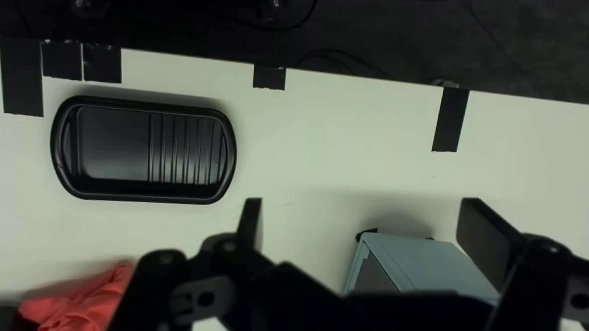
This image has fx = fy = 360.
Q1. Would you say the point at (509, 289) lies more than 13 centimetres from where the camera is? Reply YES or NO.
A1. NO

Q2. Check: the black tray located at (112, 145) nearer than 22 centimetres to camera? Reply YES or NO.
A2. NO

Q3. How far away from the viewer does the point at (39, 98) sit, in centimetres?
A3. Approximately 50.6 centimetres

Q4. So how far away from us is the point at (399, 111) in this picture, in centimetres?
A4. Approximately 61.1 centimetres

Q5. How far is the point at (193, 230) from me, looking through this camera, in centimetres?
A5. Approximately 61.1 centimetres

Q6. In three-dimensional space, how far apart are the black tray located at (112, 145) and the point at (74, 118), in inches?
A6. Approximately 2.4 inches

